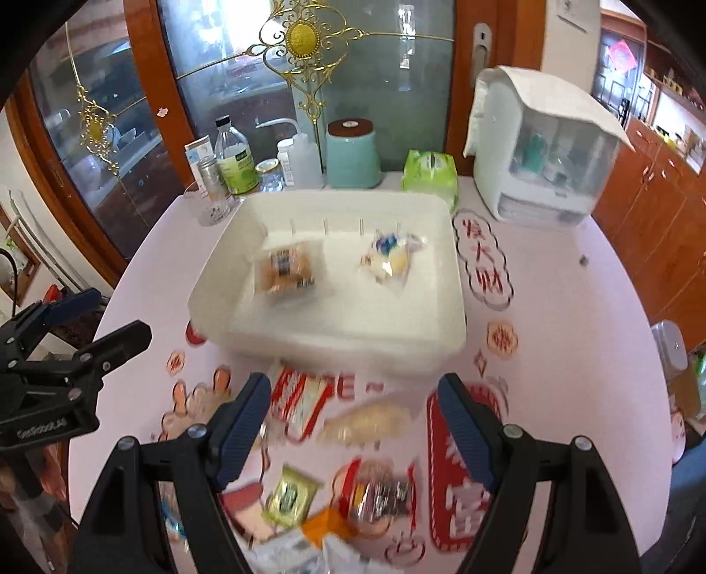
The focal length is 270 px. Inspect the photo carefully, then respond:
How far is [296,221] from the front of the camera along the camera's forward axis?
43.4cm

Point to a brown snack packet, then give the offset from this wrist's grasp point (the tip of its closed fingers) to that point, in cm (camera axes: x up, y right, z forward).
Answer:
(287, 266), offset (8.8, -9.2, 22.7)

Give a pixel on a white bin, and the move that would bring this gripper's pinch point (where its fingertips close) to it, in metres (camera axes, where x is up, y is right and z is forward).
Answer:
[330,349], offset (-0.008, -0.024, 0.131)

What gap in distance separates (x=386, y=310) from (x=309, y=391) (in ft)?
0.487

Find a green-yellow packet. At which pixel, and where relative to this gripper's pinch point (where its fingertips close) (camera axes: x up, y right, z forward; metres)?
(291, 496), offset (-0.166, -0.067, 0.097)

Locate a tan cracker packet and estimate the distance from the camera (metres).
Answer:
(366, 424), 0.242 metres

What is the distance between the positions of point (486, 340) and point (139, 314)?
58.7cm

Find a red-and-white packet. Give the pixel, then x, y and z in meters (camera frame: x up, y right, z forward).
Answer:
(305, 397), at (-0.106, -0.055, 0.292)

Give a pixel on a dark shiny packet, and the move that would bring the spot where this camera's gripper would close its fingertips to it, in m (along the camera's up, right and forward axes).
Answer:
(380, 489), offset (-0.152, 0.025, 0.098)

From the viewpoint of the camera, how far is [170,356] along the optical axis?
0.341 m

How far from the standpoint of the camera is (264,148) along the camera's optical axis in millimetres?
532

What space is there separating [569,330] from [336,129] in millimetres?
535

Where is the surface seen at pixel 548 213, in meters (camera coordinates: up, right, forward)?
(0.180, 0.385, 0.409)

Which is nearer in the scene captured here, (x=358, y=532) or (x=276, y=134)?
(x=358, y=532)

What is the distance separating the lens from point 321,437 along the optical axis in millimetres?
278

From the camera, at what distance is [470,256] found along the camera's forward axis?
1.345 feet

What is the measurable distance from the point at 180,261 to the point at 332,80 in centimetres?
48.2

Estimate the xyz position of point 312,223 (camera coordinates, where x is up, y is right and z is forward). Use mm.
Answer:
(135, -70, 433)

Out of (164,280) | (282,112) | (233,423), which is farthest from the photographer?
(282,112)

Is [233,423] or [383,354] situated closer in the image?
[233,423]

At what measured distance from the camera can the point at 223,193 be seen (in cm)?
51.3

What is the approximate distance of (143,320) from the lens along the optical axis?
38.1 centimetres

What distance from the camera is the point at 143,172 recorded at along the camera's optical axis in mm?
1055
